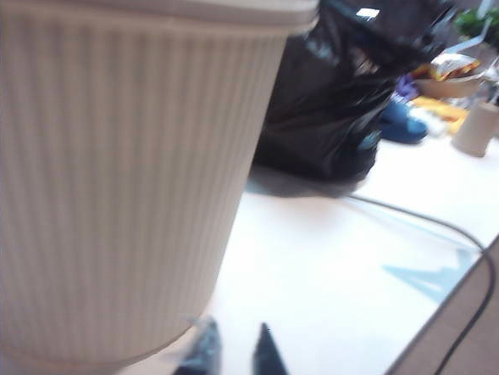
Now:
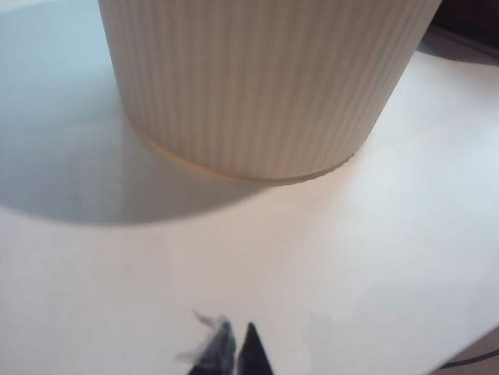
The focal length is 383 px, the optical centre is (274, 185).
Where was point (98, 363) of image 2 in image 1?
out of view
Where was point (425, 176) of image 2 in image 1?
[261, 321]
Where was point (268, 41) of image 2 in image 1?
[97, 280]
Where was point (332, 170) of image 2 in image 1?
[181, 336]
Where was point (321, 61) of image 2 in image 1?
[145, 280]
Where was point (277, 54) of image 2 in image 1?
[106, 285]
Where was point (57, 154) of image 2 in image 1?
out of view
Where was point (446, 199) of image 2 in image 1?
[278, 340]
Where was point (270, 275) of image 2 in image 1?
out of view
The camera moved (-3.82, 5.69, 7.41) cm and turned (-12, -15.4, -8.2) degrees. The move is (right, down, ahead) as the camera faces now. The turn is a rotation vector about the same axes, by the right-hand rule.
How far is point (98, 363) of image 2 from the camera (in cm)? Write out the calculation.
Same point in image 1: out of view, so can't triangulate
Depth ≈ 16.0 cm
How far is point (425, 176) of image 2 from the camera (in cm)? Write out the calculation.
Same point in image 1: (261, 321)
Lens distortion: small
With the camera's turn undone = (261, 321) rotated by (12, 15.4, 8.2) degrees = (350, 242)
Shift in x = 350 - 425 = -75 px
Pixels from centre = 350 - 274 = 76 px
Depth = (focal length * move right - pixels from centre * move ahead) / shift = (383 * (-3.82) - 76 * 7.41) / (-75) = (-1463.06 - 563.16) / (-75) = -2026.22 / (-75) = 27.0 cm
